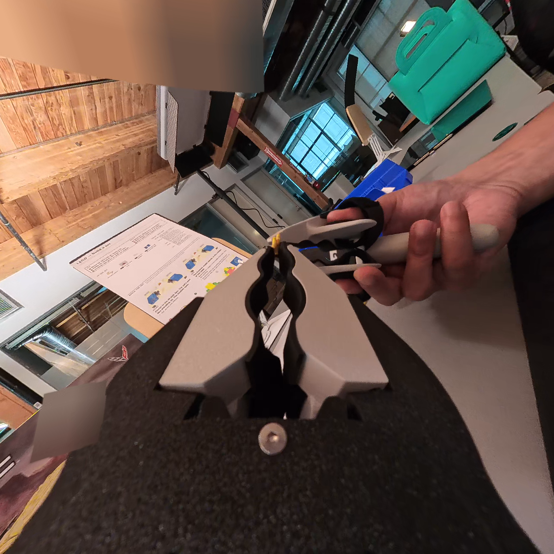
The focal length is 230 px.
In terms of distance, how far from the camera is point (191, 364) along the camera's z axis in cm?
6.9

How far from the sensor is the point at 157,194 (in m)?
4.43

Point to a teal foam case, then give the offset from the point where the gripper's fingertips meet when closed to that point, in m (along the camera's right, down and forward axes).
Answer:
(443, 66), offset (0.647, -0.803, 0.748)

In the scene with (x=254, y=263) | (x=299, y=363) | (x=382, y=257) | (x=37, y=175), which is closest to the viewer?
(x=299, y=363)

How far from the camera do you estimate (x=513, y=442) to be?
130 mm

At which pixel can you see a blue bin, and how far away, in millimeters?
[386, 179], 583 millimeters

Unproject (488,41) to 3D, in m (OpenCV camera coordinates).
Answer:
(0.756, -0.841, 0.830)

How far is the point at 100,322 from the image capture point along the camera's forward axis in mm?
4156

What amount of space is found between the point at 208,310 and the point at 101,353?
4.43 m

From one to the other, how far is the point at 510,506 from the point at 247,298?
0.17 meters

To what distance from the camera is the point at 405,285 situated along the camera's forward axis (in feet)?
0.61

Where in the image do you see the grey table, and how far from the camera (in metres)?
[449,359], 0.194 metres

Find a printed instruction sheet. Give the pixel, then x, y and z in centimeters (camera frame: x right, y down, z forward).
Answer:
[156, 264], at (-33.1, -3.5, 63.7)

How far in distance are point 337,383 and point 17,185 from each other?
11.782ft

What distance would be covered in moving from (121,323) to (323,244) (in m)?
4.57

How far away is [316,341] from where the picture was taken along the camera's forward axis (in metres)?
0.08

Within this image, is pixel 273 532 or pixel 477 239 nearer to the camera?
pixel 273 532

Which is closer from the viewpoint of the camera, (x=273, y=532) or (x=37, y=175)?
(x=273, y=532)

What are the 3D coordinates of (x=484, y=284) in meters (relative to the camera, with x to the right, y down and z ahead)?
(0.195, 0.007, 0.218)

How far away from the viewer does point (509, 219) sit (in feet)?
0.57

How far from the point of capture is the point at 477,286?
0.733ft
